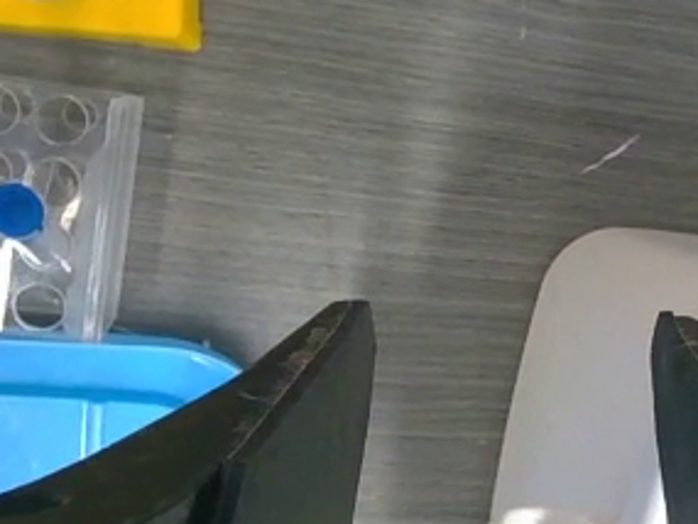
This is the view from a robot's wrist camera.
Measured from the camera, point 69,295 is 0.310 meters away.
Measured from the camera, point 618,441 is 0.241 meters away.
Measured from the camera, point 402,194 is 0.343 meters away.
Measured from the camera, point 530,52 is 0.336 meters away.
Measured from the camera, point 52,197 is 0.303 meters away.
